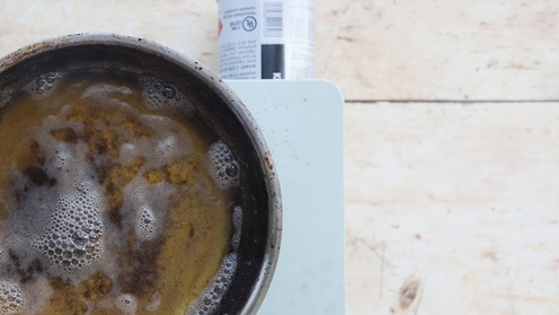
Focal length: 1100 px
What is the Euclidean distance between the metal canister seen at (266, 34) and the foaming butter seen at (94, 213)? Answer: The direct distance between the metal canister seen at (266, 34) and the foaming butter seen at (94, 213) works out to 175 mm.
